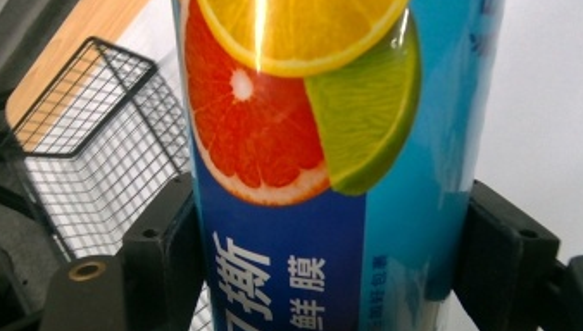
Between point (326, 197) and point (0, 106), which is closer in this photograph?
point (326, 197)

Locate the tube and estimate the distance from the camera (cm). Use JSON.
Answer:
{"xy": [323, 174], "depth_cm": 6.0}

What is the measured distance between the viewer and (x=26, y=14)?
1.206 meters

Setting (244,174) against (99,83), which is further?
(99,83)

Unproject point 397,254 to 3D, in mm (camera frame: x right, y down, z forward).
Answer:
(19, 16, 66)

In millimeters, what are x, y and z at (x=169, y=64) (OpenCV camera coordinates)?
(-115, -95, 354)

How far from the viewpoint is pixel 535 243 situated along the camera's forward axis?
68 millimetres

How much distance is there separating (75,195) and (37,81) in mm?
156

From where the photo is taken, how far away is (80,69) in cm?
39.2

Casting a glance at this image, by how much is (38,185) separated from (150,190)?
0.140 m

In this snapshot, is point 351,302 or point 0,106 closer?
point 351,302

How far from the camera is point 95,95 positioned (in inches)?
15.10

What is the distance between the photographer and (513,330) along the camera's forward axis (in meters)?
0.072

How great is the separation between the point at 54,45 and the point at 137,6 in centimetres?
12.8

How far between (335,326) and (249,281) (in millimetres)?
18

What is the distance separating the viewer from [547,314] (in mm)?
69

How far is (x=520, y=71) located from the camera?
0.257 metres

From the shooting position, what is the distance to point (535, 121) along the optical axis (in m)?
0.254
